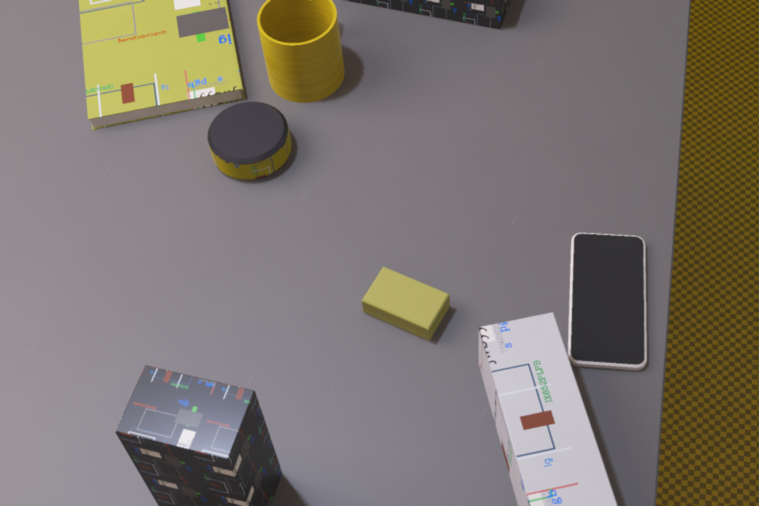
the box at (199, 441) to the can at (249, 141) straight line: 0.41 m
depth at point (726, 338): 1.84 m
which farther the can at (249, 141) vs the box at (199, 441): The can
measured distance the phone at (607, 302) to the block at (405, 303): 0.19 m
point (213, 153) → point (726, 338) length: 1.00 m
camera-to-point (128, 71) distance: 1.28 m
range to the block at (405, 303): 1.08 m
